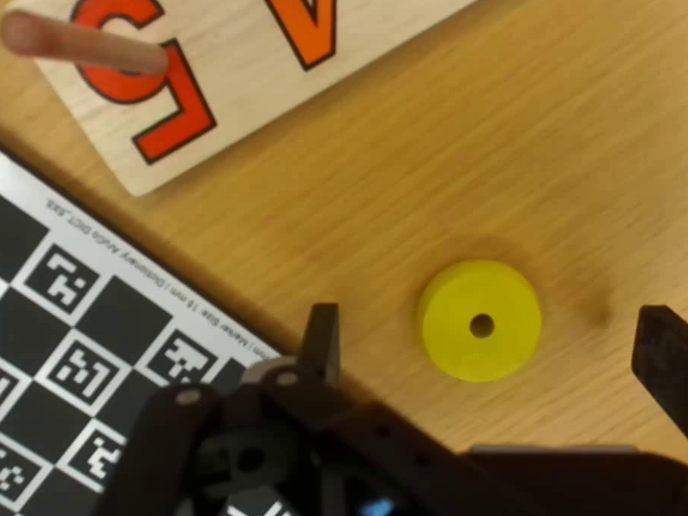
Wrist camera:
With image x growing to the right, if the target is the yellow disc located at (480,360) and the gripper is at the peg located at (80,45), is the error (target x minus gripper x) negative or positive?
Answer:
positive
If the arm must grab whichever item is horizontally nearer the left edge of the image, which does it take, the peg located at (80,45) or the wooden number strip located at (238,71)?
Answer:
the peg
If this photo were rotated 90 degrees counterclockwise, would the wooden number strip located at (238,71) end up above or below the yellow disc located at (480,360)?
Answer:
below
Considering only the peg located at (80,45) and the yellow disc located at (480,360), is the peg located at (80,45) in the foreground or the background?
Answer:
the foreground
